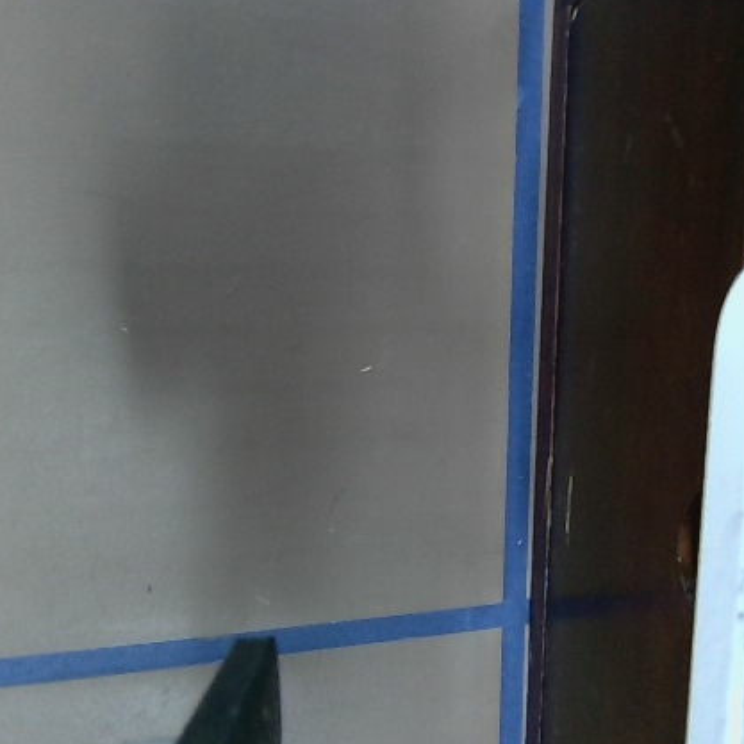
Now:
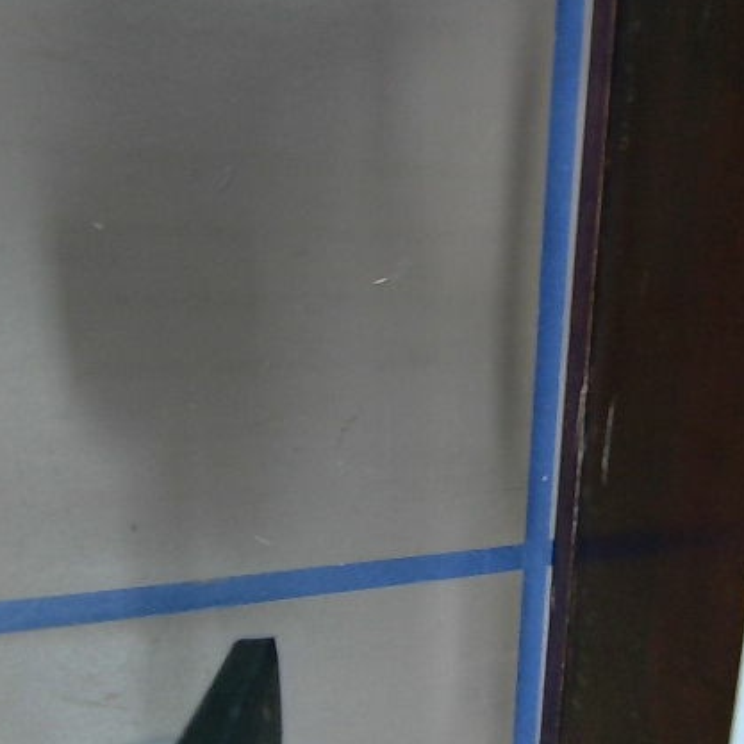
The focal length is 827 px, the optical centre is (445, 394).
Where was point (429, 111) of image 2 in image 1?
[406, 224]
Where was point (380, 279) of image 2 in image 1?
[366, 367]
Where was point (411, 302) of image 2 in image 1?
[394, 387]
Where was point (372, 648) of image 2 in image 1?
[363, 701]
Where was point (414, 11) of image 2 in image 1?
[392, 143]
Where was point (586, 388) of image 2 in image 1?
[551, 459]
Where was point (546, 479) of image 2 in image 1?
[521, 543]
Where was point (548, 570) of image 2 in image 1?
[526, 627]
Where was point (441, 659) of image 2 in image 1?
[428, 711]
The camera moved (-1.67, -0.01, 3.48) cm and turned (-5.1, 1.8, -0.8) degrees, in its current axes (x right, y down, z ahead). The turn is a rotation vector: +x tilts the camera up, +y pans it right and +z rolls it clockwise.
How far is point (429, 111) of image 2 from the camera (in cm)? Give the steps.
In image 1: (406, 224)
Lens distortion: small
With the camera's turn undone = (406, 224) rotated by (5.1, -1.8, 0.8) degrees = (382, 144)
Parallax in x = 382 − 429 = -47 px
Pixels from centre = 382 − 445 = -63 px
Depth = (focal length × move right − pixels from centre × move ahead) / parallax = (827 × (-1.67) − (-63) × 3.48) / (-47) = (-1381.09 − (-219.24)) / (-47) = -1161.85 / (-47) = 24.7 cm
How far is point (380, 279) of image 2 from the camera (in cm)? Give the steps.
In image 1: (366, 367)
Lens distortion: small
With the camera's turn undone = (366, 367) rotated by (5.1, -1.8, 0.8) degrees = (340, 291)
Parallax in x = 340 − 380 = -40 px
Pixels from centre = 340 − 445 = -105 px
Depth = (focal length × move right − pixels from centre × move ahead) / parallax = (827 × (-1.67) − (-105) × 3.48) / (-40) = (-1381.09 − (-365.4)) / (-40) = -1015.69 / (-40) = 25.4 cm
